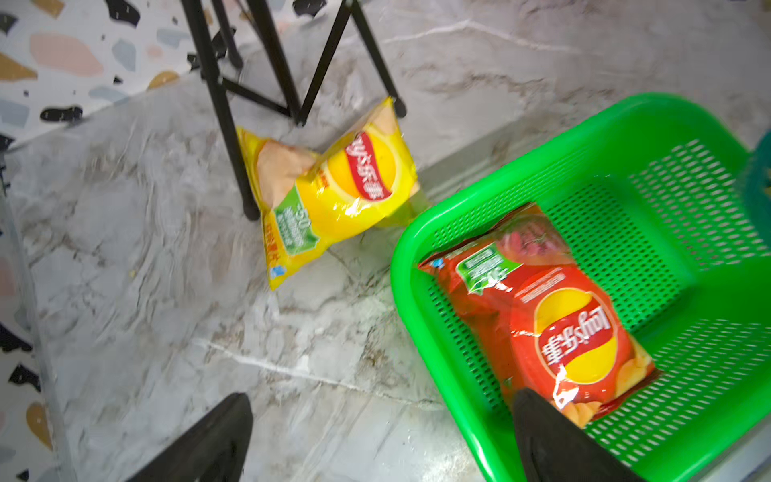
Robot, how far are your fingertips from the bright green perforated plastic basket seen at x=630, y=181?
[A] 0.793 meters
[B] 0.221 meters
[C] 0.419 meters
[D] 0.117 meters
[C]
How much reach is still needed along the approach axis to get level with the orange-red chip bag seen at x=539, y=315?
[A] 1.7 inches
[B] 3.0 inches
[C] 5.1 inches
[C]
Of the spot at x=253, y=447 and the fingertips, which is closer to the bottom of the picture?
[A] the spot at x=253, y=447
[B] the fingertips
[A]
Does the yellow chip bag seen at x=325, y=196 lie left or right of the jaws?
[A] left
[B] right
[A]
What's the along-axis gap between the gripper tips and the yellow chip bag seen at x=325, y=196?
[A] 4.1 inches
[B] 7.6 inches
[B]
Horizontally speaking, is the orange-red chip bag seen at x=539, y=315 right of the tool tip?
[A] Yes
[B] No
[A]
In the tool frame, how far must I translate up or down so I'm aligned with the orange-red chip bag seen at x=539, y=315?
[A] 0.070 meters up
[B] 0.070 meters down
[B]
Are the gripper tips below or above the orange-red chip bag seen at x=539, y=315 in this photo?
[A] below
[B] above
[A]
